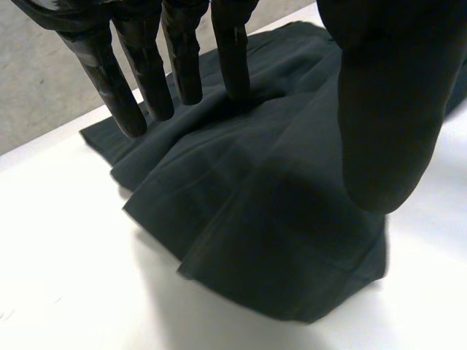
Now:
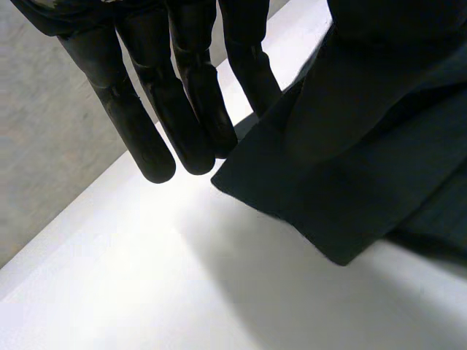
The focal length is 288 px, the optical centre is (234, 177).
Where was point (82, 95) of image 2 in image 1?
[44, 63]
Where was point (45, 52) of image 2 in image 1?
[17, 19]
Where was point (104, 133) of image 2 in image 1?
[56, 100]
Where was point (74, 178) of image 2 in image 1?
[18, 131]
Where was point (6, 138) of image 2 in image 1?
out of view
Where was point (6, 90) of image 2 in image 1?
out of view
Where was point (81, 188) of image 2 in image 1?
[23, 141]
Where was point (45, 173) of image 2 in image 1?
out of view
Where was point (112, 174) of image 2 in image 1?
[53, 135]
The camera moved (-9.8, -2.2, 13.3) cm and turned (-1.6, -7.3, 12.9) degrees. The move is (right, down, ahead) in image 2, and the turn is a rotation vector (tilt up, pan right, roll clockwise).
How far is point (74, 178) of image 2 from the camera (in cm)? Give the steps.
In image 1: (18, 131)
Lens distortion: small
With the camera's turn undone = (18, 131) rotated by (1.6, 7.3, -12.9) degrees = (65, 169)
Shift in x = 65 - 74 = -9 px, too small to triangulate
Estimated depth: about 56.3 cm
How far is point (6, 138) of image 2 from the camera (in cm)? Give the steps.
In image 1: out of view, so can't triangulate
Estimated depth: about 49.6 cm
